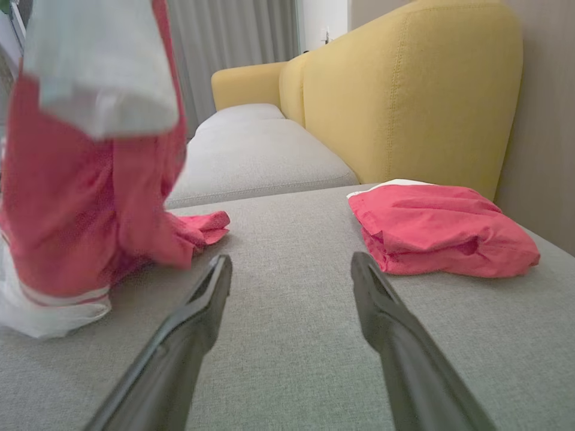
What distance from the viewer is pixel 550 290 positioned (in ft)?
0.821

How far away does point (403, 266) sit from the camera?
276mm

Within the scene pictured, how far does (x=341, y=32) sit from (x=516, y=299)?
2.000 meters

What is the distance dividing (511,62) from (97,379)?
0.804m

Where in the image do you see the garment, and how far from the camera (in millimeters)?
(82,197), 209 millimeters

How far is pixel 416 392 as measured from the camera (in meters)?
0.059

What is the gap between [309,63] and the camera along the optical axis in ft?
4.532

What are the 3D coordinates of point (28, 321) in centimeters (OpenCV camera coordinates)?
(-20.6, 8.4, 22.1)

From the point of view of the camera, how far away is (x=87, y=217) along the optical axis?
0.721 feet

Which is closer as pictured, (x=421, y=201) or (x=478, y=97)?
(x=421, y=201)

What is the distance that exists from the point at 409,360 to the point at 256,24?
3894mm

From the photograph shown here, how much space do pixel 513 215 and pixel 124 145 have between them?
790mm

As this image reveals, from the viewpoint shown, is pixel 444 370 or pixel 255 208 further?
pixel 255 208

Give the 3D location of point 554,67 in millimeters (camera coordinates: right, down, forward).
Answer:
(497, -276, 549)

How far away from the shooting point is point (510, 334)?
0.698ft

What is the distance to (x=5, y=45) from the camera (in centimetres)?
274.8

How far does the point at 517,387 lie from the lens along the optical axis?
177 mm

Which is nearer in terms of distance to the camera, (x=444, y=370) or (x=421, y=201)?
(x=444, y=370)
